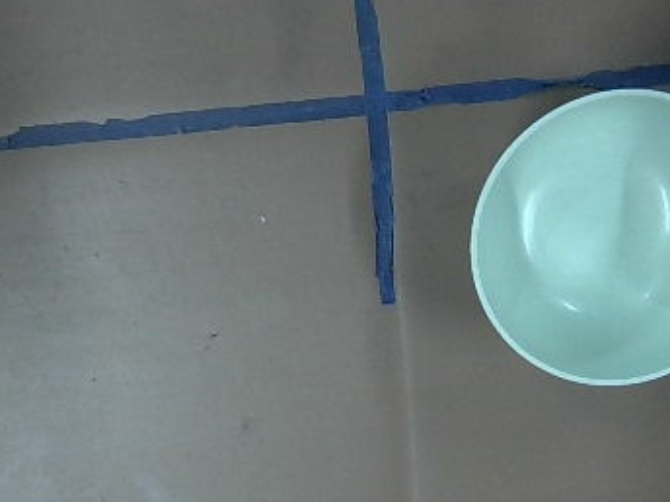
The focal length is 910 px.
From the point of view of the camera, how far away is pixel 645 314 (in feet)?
1.453

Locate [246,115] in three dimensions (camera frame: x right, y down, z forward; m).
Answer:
(-0.043, -0.065, 0.444)

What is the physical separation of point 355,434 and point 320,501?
4.3 centimetres

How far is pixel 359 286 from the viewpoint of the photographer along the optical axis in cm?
46.0

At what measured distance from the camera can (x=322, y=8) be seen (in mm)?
435

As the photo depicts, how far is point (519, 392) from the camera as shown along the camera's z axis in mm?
472

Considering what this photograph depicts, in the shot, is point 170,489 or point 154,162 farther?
point 170,489

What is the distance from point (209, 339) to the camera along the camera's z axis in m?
0.465

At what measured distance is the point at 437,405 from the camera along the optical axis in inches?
18.60

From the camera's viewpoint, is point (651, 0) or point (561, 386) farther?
point (561, 386)

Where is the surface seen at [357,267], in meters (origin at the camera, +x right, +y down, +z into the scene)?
(0.011, 0.008, 0.459)

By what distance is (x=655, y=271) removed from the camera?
17.59 inches

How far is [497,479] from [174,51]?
27.6 centimetres

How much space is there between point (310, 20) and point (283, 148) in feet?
0.202

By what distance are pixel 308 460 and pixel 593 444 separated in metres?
0.152

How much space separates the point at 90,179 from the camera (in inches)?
17.68

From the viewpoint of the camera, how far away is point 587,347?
17.13 inches

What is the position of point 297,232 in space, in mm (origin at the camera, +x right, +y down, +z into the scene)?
(-19, -9, 455)

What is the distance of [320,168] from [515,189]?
3.76 inches

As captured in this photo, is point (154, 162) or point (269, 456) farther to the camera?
point (269, 456)

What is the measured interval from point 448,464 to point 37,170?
25.8cm
